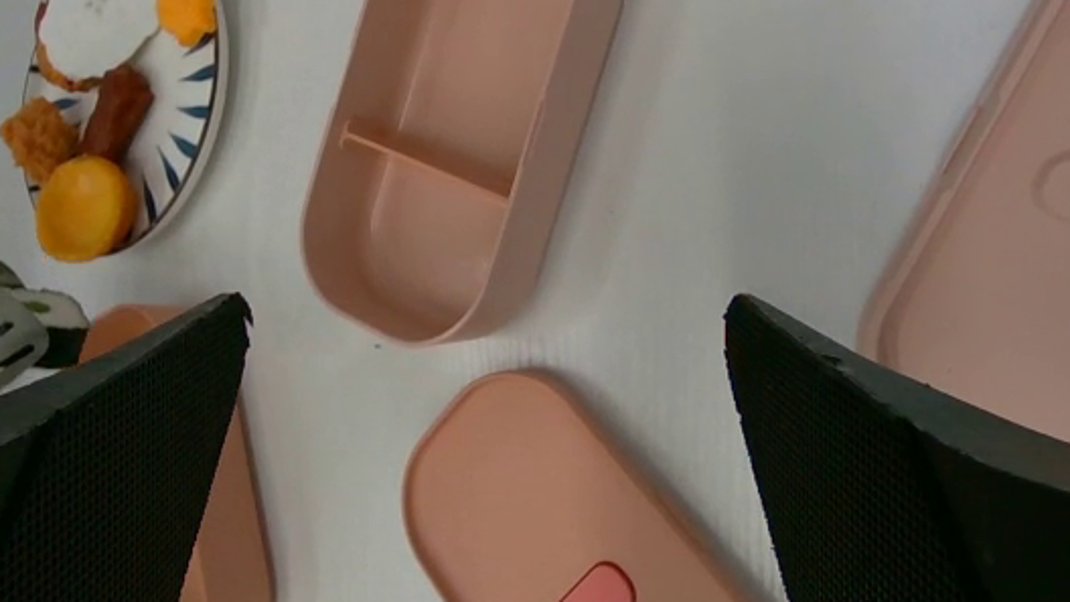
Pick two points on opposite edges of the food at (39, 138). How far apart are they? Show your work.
Actual size ~ 3.9 cm
Endpoints: (14, 161), (62, 118)
Size in pixels = sqrt((62 - 14)**2 + (161 - 118)**2) = 64 px
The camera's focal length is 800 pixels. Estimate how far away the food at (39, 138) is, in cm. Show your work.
Distance = focal length * actual size / size in pixels = 800 * 3.9 / 64 = 48.8 cm
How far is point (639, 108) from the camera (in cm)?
31.2
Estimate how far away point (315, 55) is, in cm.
41.3
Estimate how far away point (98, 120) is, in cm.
47.2
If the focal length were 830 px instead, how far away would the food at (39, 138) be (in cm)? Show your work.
Distance = focal length * actual size / size in pixels = 830 * 3.9 / 64 = 50.6 cm
